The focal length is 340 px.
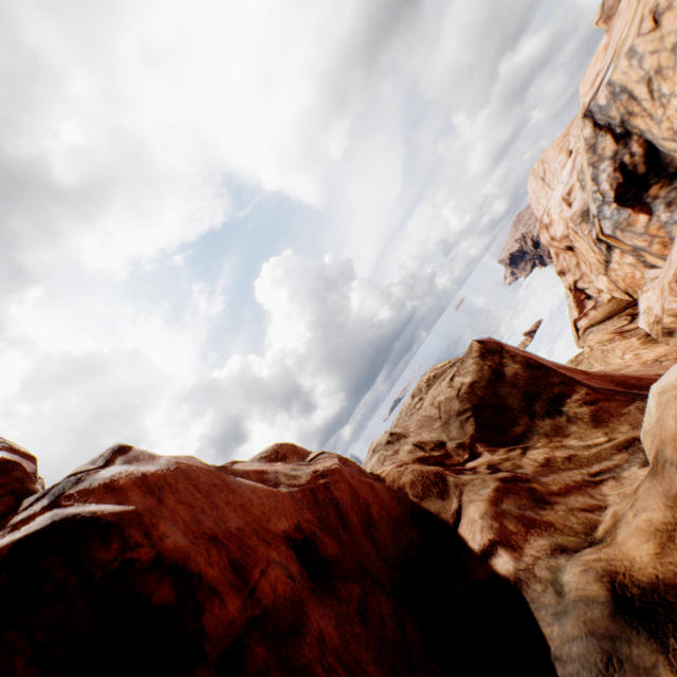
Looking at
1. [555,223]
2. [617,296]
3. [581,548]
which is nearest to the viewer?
[581,548]

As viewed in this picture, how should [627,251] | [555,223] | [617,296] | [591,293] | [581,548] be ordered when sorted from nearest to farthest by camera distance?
[581,548]
[627,251]
[617,296]
[555,223]
[591,293]

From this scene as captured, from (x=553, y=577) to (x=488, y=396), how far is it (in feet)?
22.5

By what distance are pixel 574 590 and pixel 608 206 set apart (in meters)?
25.2

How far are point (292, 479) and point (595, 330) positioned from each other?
1229 inches

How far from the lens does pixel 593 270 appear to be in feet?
107

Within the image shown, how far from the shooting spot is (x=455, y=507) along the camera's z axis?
272 inches

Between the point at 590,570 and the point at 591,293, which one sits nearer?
the point at 590,570

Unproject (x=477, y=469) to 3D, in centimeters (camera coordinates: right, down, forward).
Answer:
(355, 333, 864)

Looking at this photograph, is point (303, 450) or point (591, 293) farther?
point (591, 293)

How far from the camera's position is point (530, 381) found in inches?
401

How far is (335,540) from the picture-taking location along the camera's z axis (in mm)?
6008

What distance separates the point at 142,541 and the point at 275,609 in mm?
1807

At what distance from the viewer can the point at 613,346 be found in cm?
2330

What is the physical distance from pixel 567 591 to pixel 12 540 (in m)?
6.03

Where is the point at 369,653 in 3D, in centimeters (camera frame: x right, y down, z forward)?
(43, 431, 464)

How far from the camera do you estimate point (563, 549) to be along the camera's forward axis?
189 inches

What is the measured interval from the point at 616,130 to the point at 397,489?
2445 cm

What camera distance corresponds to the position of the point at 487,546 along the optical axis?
538cm

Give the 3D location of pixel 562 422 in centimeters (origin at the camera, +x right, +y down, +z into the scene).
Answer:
(590, 222, 893)

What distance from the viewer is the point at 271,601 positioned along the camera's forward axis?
163 inches

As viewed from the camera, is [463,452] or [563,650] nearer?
[563,650]

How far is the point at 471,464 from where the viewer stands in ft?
30.1
